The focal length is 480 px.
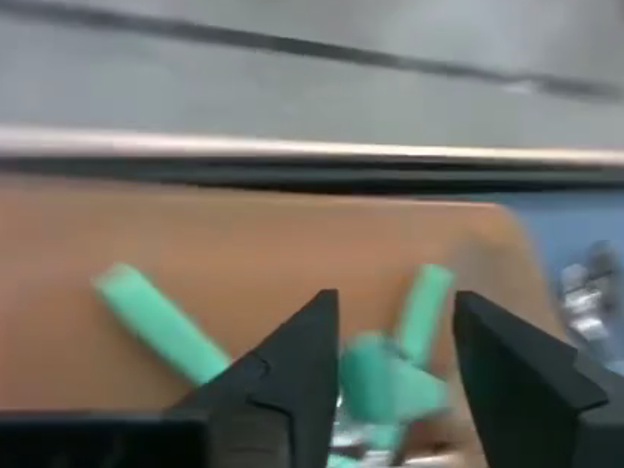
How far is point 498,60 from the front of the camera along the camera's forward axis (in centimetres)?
201.3

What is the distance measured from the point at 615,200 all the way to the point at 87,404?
422mm

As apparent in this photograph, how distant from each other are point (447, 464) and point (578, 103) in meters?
2.269

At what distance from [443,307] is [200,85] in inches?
51.61

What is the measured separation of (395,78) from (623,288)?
1507 millimetres

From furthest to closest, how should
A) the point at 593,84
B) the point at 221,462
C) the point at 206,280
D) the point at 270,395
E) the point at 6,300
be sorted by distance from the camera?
1. the point at 593,84
2. the point at 206,280
3. the point at 6,300
4. the point at 270,395
5. the point at 221,462

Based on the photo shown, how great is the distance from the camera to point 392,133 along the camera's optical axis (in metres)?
1.576

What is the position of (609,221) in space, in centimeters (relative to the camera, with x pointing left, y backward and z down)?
(-25.2, -38.5, -1.1)

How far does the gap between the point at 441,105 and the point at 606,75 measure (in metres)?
1.198

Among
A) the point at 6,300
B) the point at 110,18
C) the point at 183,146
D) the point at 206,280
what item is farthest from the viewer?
the point at 110,18

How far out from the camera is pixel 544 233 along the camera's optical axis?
0.352 m

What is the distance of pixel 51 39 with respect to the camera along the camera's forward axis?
135.2cm

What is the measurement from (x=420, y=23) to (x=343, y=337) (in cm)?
198.6

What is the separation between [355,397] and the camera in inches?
8.69

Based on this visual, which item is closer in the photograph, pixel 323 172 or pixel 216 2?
pixel 323 172

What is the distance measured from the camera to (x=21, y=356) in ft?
0.688

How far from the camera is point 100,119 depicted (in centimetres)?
127.1

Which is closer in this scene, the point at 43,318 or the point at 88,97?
the point at 43,318

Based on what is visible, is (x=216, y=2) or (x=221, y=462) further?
(x=216, y=2)

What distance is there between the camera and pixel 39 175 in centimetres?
24.4

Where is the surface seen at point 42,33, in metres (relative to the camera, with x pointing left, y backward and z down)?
(0.723, -1.352, -0.541)

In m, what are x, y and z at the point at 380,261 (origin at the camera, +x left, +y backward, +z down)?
(-0.040, -0.272, 0.016)

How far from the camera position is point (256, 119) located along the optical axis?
142.9 cm
